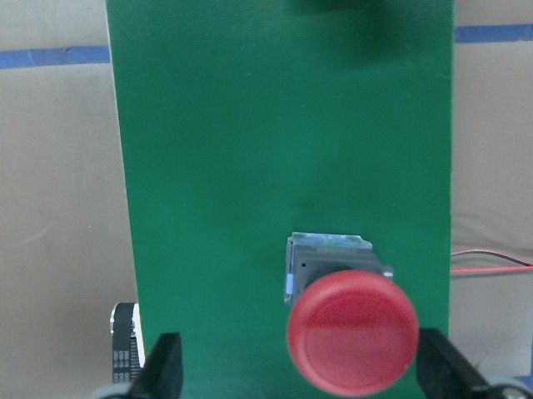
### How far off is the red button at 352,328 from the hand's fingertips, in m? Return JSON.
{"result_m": 0.038}

